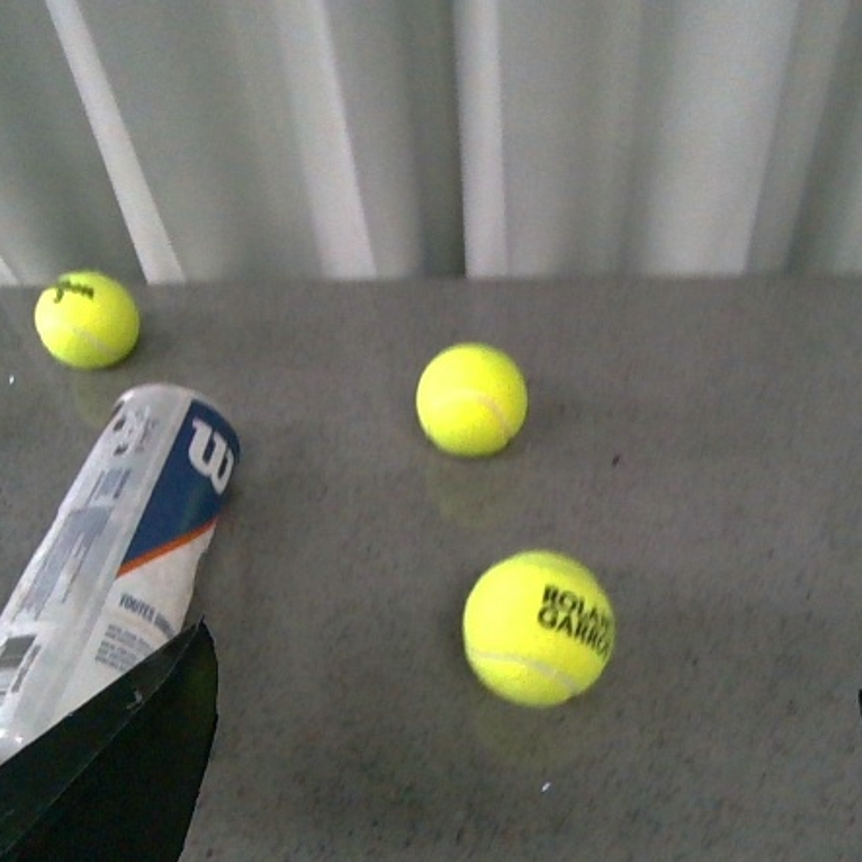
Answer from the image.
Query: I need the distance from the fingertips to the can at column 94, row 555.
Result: The distance separating the can at column 94, row 555 from the fingertips is 30.3 centimetres.
